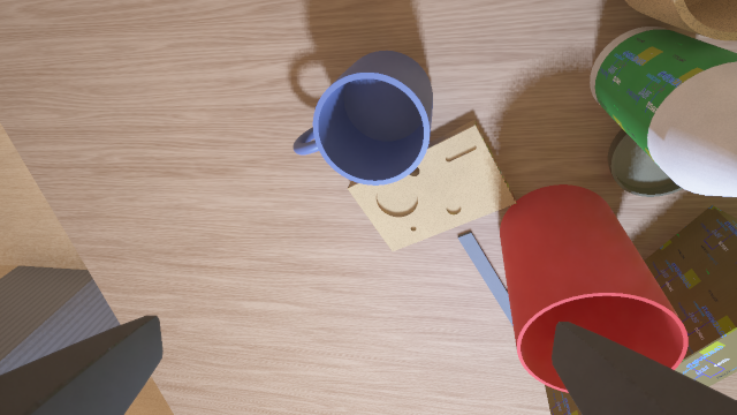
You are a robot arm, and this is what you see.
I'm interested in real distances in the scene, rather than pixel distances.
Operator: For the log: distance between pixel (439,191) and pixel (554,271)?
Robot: 138 millimeters
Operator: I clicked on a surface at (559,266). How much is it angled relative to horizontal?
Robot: 90 deg
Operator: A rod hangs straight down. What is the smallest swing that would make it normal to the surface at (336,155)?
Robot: 89 deg
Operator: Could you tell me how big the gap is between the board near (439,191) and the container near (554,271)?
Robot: 5 millimeters
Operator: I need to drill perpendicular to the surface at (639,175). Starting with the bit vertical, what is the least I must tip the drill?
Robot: 0 deg
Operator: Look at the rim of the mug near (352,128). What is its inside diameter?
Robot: 82 millimeters
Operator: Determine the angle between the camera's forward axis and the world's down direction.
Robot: 34 deg
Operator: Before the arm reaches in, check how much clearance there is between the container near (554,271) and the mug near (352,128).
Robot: 121 millimeters
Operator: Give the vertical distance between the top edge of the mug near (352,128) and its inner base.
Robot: 79 millimeters
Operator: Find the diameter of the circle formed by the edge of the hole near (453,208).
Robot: 15 millimeters
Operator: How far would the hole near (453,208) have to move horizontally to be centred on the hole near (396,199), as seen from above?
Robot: 59 millimeters
